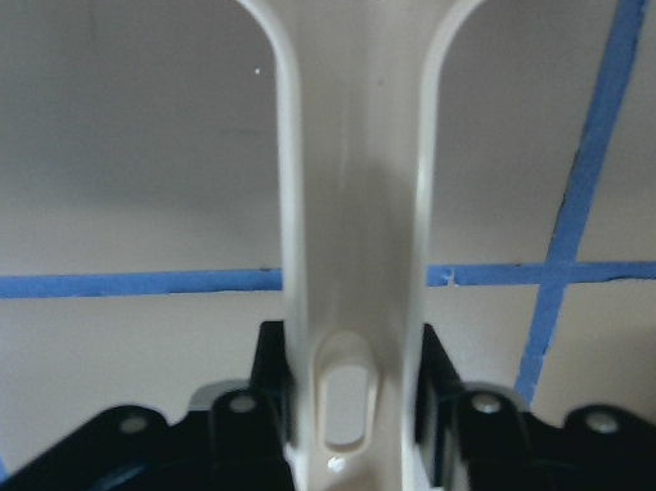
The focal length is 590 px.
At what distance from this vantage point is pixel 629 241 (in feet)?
0.705

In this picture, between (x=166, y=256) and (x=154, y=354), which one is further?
(x=154, y=354)

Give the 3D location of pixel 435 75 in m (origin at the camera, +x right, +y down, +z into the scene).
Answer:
(0.027, -0.043, 0.149)

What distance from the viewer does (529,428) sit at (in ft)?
0.358

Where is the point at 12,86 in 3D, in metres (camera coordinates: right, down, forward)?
(-0.094, -0.047, 0.172)

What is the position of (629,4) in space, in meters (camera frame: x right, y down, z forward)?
(0.087, -0.070, 0.174)

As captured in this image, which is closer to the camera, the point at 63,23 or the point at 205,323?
the point at 63,23

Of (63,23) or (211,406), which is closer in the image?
(211,406)

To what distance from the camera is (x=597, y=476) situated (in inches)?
4.03

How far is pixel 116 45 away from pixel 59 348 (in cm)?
11.8

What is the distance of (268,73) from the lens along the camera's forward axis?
0.176 m

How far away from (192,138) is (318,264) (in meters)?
0.062

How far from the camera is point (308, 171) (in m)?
0.154

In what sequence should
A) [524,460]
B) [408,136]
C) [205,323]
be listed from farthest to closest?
[205,323]
[408,136]
[524,460]

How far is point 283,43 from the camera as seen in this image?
14.1cm

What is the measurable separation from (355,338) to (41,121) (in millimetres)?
116

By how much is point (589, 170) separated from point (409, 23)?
0.089 metres

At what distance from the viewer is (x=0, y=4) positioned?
161 mm

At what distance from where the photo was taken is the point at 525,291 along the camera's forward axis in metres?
0.223

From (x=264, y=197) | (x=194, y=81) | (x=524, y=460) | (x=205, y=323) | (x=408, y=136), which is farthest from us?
(x=205, y=323)

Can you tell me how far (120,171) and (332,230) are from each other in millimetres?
78

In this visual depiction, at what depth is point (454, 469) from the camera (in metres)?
0.103
